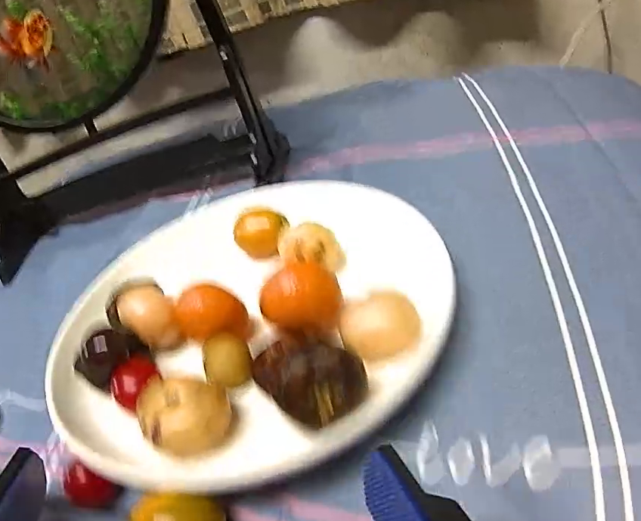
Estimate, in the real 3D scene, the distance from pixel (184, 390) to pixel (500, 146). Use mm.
319 millimetres
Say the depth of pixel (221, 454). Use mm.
210 millimetres
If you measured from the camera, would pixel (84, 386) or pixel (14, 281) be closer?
pixel (84, 386)
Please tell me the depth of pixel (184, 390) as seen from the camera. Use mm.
208 millimetres
